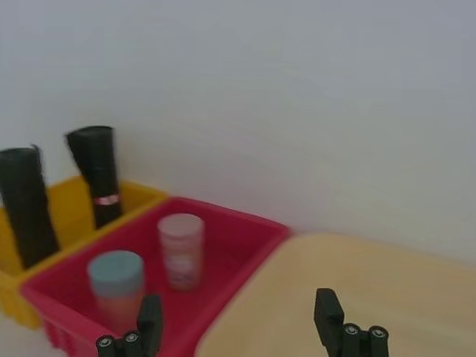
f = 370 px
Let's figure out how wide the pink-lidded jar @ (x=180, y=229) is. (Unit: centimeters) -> 4.4 centimeters
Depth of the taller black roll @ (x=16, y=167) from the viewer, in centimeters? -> 37.0 centimeters
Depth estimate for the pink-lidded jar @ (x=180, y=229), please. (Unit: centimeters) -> 40.0 centimeters
